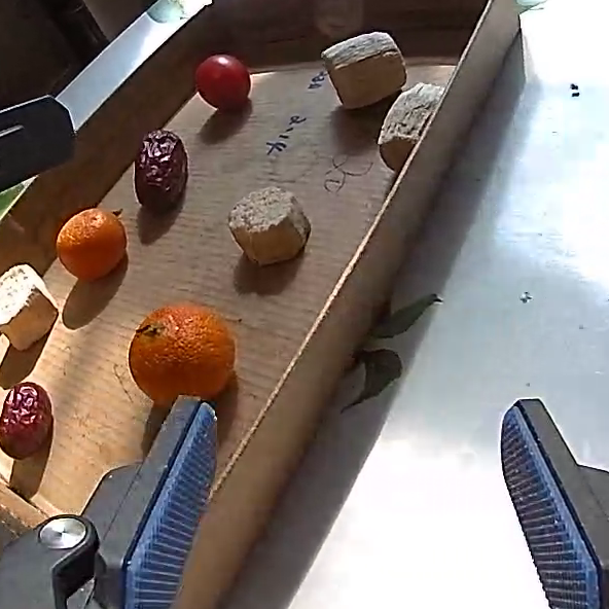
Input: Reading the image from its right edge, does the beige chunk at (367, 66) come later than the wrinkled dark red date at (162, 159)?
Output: No.
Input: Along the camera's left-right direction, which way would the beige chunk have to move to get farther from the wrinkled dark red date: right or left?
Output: Right.
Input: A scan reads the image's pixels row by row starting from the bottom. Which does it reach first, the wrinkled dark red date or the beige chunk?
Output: The wrinkled dark red date.
